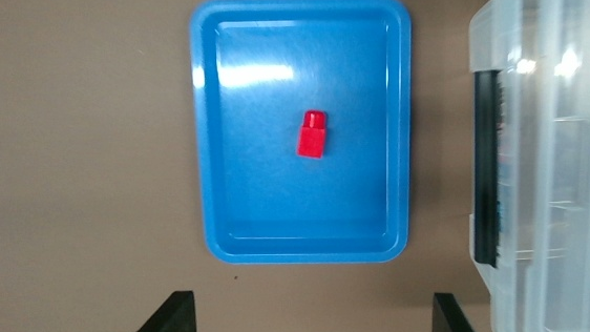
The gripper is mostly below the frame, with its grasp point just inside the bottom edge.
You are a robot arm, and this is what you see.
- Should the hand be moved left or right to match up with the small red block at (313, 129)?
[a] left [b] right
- [a]
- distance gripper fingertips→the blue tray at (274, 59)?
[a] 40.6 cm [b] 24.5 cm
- [a]
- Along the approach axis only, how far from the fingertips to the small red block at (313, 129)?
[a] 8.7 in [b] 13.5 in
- [b]
